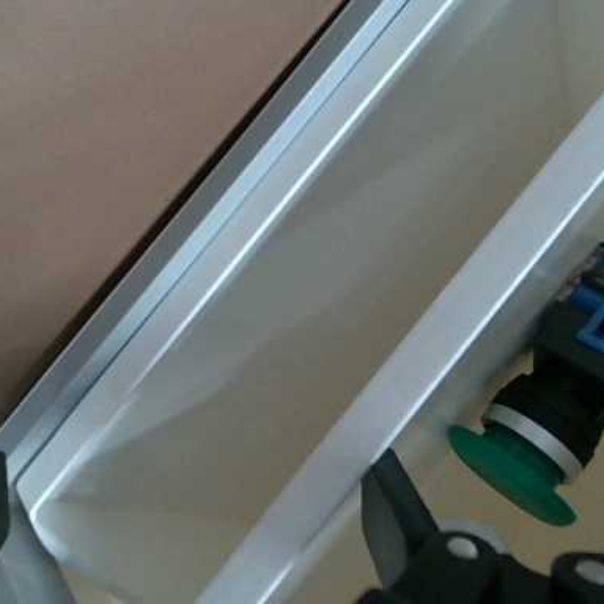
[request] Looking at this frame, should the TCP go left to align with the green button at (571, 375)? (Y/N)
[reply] N
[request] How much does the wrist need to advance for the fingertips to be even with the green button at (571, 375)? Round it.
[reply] The green button at (571, 375) lies ahead of the gripper tips, along the gripper axis, by 2 centimeters.
